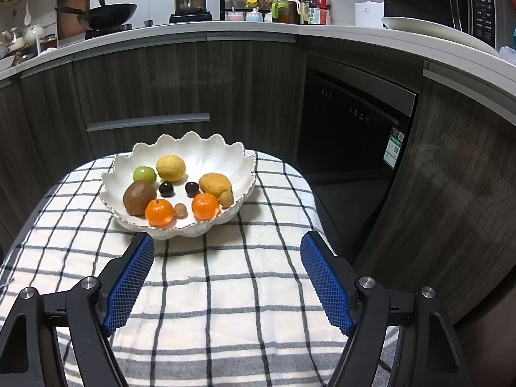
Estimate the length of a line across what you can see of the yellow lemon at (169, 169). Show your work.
Real span ≈ 5.9 cm
Edge pixels: (156, 170), (185, 168)
Apparent span = √((185 - 156)² + (170 - 168)²) = 29 px
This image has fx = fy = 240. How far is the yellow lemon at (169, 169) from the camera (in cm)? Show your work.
Depth = focal length × real span / apparent span = 240 × 5.9 / 29 = 48.8 cm
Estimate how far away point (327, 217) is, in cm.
80.6
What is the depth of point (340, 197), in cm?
70.5
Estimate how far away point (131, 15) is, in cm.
96.2
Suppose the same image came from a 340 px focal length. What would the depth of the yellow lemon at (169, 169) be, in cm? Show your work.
Depth = focal length × real span / apparent span = 340 × 5.9 / 29 = 69.2 cm
